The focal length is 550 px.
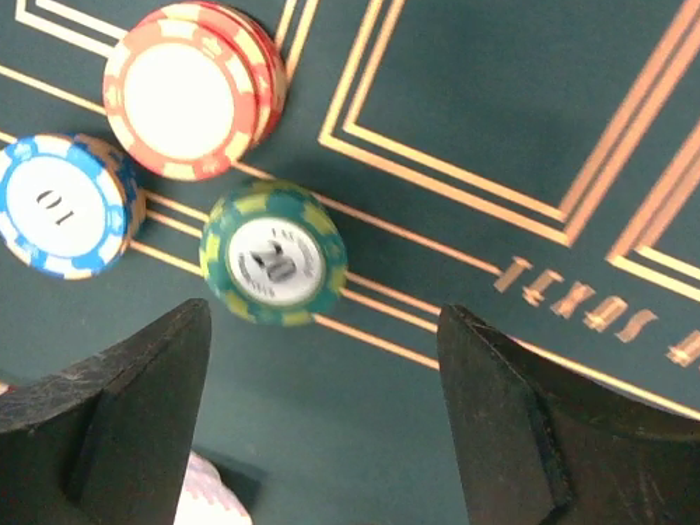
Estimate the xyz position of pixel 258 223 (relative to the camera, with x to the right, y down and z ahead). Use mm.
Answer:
(-25, -11, 147)

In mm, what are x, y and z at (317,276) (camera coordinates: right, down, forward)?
(-9, 4, 152)

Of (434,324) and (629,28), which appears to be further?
(434,324)

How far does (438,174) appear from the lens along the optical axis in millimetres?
157

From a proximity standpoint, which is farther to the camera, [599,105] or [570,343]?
[570,343]

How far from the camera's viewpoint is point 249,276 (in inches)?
6.10

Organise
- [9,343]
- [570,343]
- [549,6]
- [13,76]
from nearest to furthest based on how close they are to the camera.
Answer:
[549,6]
[13,76]
[570,343]
[9,343]

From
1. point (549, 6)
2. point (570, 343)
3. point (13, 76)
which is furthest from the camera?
point (570, 343)

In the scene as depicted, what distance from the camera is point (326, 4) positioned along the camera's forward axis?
0.139 meters

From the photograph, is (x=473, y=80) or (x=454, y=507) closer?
(x=473, y=80)

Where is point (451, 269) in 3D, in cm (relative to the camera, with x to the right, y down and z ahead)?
(3.1, 0.2, 17.0)

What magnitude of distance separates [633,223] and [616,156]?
0.021 meters

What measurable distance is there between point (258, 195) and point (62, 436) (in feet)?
0.292

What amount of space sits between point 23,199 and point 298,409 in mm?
114

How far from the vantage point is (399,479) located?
0.212 meters

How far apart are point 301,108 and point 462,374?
0.083 metres

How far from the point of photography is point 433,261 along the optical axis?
0.169m

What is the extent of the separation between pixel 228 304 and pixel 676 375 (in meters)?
0.143

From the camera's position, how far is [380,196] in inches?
6.36

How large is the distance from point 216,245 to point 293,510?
130mm

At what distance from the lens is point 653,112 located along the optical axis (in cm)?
14.3

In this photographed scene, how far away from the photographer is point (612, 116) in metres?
0.145

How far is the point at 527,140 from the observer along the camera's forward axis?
0.492ft
